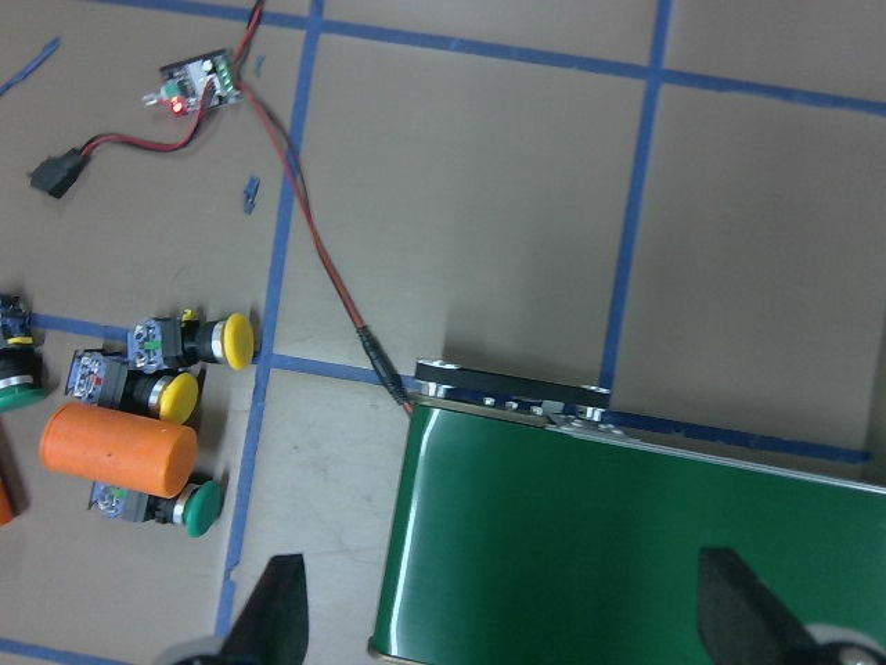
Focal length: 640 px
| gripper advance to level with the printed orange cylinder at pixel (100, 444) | 0.23 meters |
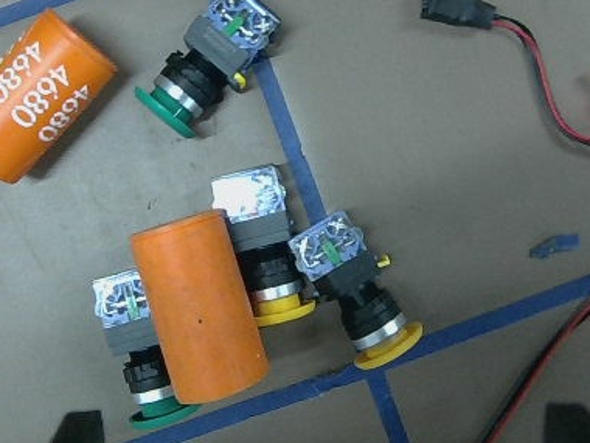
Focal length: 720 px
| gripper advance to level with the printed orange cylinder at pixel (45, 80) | 0.19 meters |
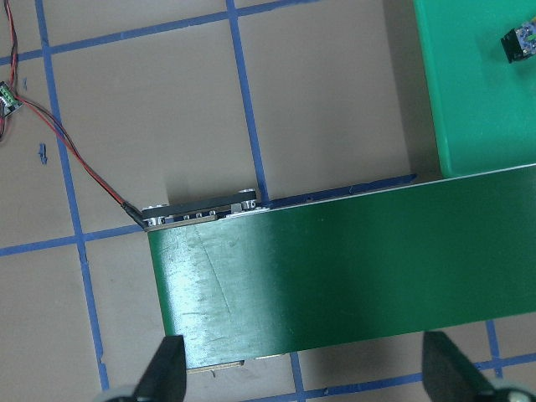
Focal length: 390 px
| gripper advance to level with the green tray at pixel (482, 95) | 0.33 meters |
